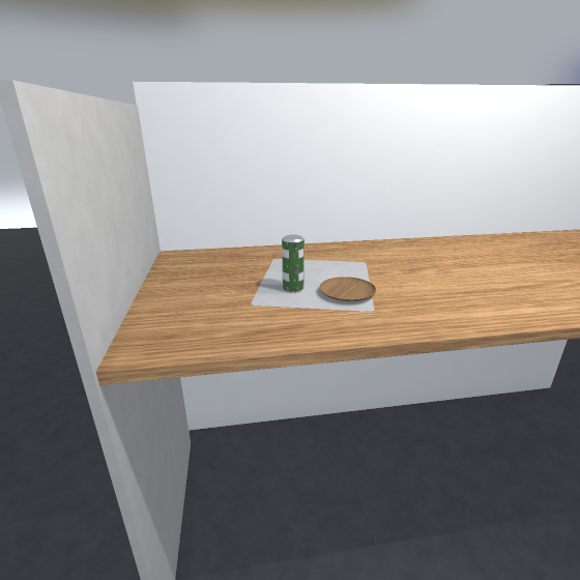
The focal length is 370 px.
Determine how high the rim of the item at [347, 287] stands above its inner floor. 0.5 inches
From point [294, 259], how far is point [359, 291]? 7.2 inches
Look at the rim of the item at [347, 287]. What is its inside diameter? 5.2 inches
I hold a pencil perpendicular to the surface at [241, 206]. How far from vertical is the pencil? 90 degrees
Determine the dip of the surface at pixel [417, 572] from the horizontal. 0 degrees
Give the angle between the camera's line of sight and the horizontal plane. 24 degrees
